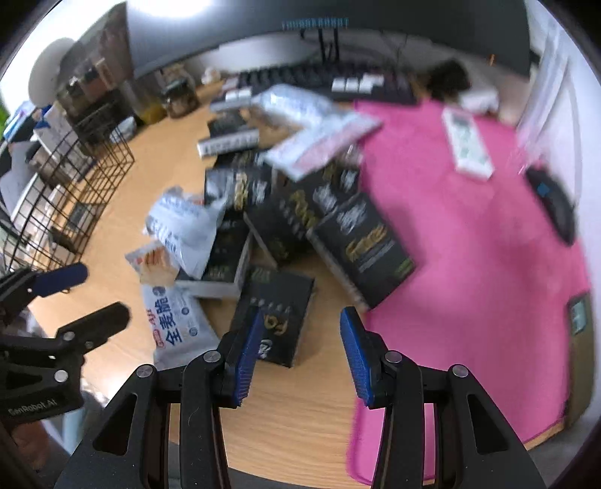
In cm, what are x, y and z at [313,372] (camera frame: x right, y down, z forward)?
(0.9, 8.1, 14.4)

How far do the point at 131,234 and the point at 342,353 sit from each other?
0.855 ft

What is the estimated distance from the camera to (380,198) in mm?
194

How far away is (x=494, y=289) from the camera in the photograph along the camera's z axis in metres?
0.14

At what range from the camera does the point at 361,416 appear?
125mm

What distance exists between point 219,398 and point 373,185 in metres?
0.20

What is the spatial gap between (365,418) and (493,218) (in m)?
0.21

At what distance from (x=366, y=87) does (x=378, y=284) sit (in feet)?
0.89

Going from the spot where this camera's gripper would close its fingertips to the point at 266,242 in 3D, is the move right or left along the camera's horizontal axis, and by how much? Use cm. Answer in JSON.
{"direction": "left", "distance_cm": 2.4}

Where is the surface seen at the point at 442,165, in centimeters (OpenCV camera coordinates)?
(15.4, -9.5, 20.2)

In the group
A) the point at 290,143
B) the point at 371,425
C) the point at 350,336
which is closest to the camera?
the point at 350,336

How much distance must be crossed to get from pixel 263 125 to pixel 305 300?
8.82 inches

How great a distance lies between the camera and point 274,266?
171mm

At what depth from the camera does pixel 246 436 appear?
12.7 centimetres

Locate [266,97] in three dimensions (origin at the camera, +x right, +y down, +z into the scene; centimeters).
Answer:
(-4.1, -19.6, 24.2)

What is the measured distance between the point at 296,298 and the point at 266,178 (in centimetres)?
9.8

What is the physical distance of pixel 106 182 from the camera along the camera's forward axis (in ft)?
0.95

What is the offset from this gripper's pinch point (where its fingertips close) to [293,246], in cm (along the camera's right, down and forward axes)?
(-0.5, -4.2, 3.2)

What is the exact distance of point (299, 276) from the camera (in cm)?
15.4

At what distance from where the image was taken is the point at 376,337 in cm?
8.7

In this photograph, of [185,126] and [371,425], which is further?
[185,126]

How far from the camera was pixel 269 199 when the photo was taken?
0.16m

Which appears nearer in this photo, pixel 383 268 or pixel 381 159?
pixel 383 268

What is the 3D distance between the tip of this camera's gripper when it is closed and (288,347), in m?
0.02

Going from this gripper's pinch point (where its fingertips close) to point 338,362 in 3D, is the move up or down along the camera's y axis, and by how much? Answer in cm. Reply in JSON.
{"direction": "down", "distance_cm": 3.7}

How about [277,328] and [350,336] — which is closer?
[350,336]

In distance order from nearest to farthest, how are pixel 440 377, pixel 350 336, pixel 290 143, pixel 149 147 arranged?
pixel 440 377
pixel 350 336
pixel 290 143
pixel 149 147
